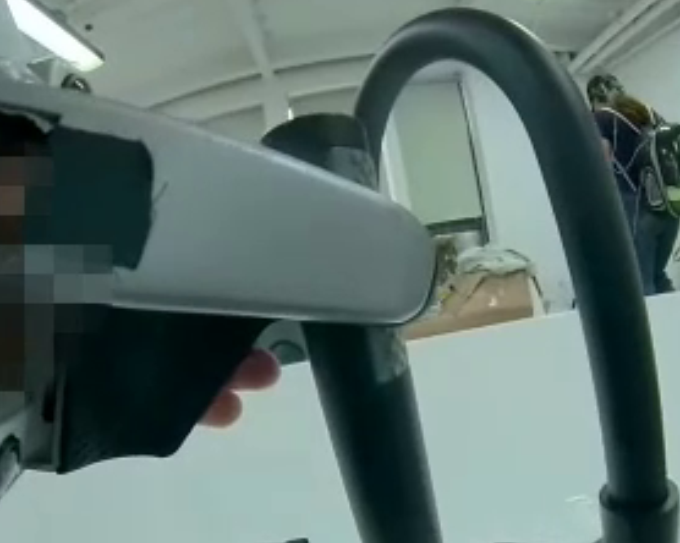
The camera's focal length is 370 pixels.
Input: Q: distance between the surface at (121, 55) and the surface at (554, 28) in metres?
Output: 4.15 m
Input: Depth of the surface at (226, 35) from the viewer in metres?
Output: 3.27 m
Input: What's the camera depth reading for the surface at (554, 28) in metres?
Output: 3.31 m
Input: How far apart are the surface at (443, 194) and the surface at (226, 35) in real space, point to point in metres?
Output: 2.63 m
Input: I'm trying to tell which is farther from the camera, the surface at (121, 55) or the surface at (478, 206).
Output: the surface at (478, 206)
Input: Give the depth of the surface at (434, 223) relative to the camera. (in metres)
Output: 3.93 m
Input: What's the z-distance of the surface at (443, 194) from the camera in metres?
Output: 3.93 m
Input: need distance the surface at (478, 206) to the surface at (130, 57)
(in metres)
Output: 3.72 m
